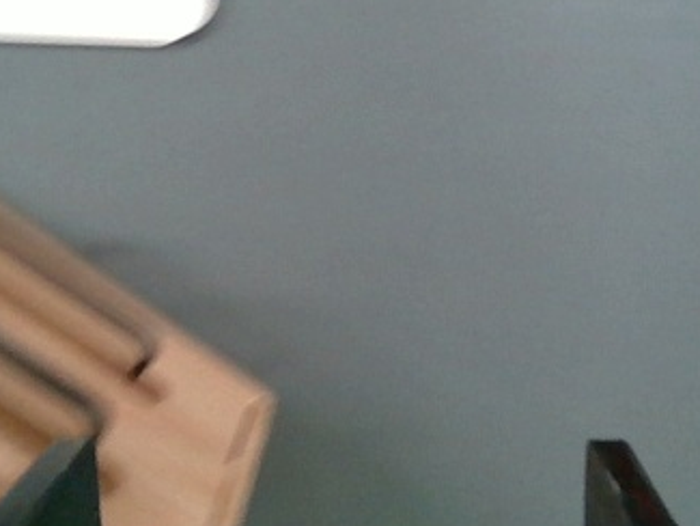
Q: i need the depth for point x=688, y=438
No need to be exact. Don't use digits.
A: seven hundred twenty-eight millimetres
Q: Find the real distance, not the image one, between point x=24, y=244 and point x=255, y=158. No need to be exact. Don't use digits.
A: one hundred ninety millimetres
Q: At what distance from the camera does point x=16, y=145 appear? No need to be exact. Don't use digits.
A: six hundred eighty millimetres
